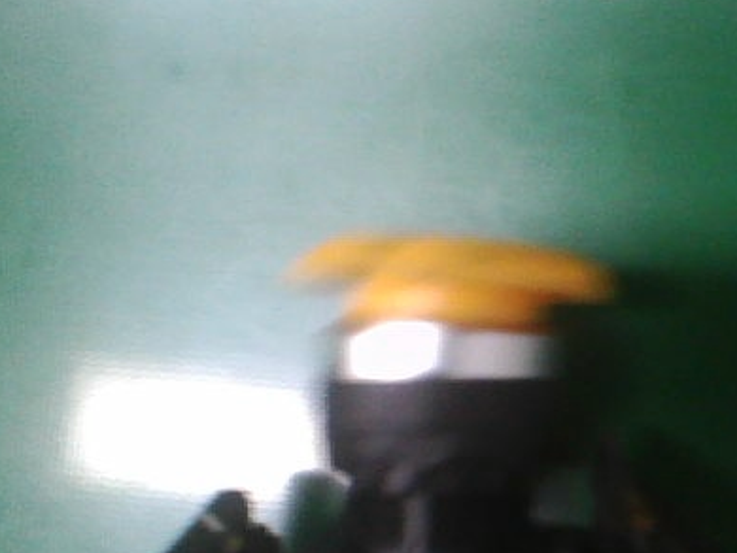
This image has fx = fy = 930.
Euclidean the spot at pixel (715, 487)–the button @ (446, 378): 1.9 inches
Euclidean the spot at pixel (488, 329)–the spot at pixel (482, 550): 0.9 inches
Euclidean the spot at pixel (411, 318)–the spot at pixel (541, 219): 1.4 inches
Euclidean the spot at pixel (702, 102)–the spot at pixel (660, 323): 1.2 inches
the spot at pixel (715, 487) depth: 4.8 inches
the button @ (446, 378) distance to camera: 3.9 inches
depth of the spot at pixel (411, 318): 4.0 inches
